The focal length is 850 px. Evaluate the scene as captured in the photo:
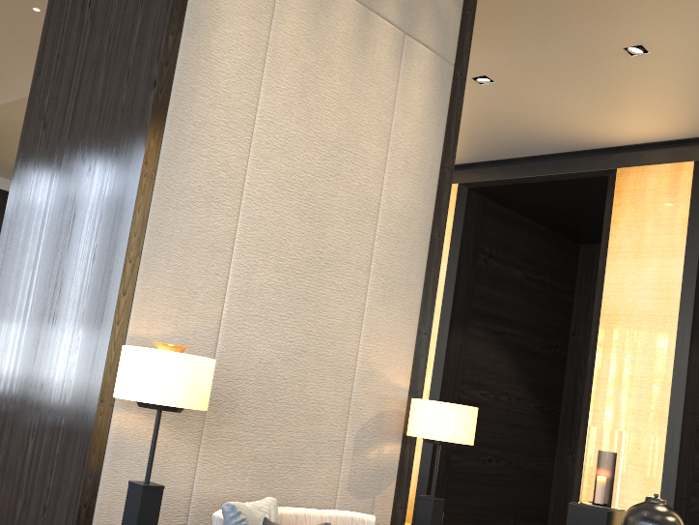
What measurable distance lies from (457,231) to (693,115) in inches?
129

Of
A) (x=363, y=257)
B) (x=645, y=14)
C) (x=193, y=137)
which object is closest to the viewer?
(x=193, y=137)

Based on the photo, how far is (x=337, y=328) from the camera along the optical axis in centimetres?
457

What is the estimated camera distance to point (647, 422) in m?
8.30

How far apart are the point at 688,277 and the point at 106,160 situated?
634cm

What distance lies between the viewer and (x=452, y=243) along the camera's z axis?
1052 centimetres

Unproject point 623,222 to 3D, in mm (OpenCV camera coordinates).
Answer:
(2882, -415, 8993)

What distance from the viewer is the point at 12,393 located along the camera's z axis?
13.3 ft

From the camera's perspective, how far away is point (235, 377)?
407 centimetres

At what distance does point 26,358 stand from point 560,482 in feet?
31.1

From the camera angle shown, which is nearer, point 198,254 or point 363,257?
point 198,254

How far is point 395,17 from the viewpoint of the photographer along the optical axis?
195 inches

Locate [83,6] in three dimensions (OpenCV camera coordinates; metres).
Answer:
(-1.35, -1.30, 4.43)

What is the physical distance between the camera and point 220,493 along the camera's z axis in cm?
399

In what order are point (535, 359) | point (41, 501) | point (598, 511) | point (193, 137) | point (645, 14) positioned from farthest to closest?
point (535, 359) > point (598, 511) > point (645, 14) > point (193, 137) > point (41, 501)

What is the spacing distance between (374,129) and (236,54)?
997 millimetres

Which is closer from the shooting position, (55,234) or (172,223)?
(172,223)

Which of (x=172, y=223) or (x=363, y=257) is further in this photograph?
(x=363, y=257)

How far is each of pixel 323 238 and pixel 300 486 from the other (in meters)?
1.29

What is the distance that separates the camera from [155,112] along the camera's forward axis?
376 centimetres

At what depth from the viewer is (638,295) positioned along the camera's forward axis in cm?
869

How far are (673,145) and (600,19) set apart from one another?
8.98 feet

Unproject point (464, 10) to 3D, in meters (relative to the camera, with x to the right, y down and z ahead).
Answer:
(0.72, -1.57, 5.43)
